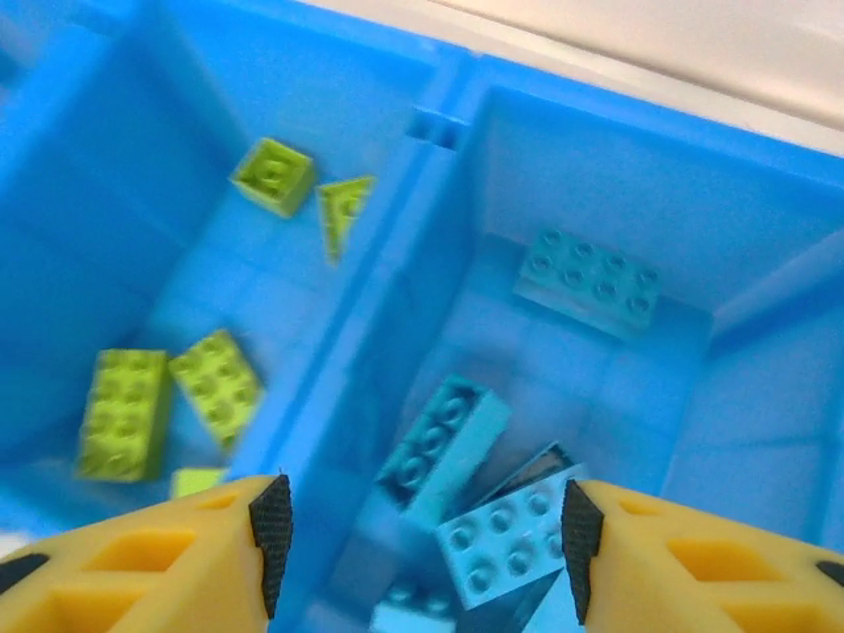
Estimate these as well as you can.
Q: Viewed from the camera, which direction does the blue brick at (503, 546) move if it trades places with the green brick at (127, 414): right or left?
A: left
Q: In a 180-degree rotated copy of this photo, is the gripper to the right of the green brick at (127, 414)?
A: no
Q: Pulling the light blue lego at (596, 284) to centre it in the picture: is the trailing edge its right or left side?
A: right
